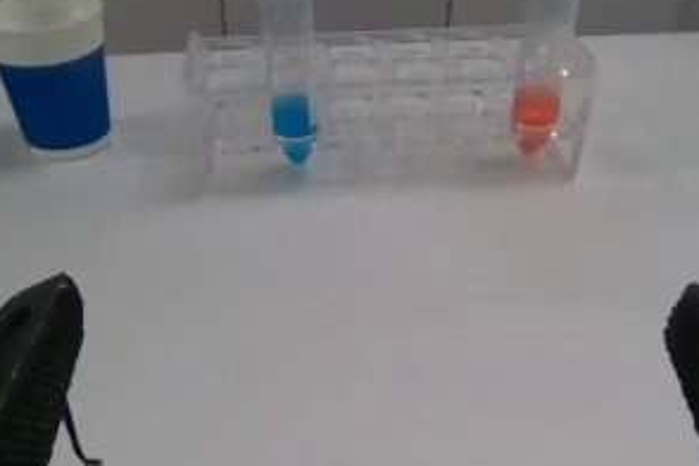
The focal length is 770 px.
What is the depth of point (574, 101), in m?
0.45
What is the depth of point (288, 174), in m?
0.49
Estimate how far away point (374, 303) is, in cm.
39.0
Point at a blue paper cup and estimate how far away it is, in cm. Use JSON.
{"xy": [39, 51], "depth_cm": 46.3}
